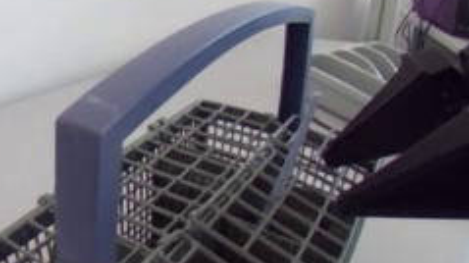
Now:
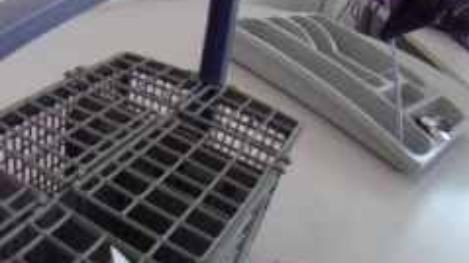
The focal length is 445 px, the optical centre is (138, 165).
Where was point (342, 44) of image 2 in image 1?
hidden
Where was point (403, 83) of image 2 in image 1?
hidden
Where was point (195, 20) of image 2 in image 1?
[257, 58]
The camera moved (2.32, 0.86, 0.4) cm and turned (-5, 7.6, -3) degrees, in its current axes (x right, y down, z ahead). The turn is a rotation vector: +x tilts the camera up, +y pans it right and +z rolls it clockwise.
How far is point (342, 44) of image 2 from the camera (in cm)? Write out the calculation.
Match in image 1: hidden, so can't triangulate
Estimated depth ≈ 74.5 cm
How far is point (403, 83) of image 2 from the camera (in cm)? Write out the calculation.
Match in image 1: hidden, so can't triangulate
Estimated depth ≈ 60.4 cm
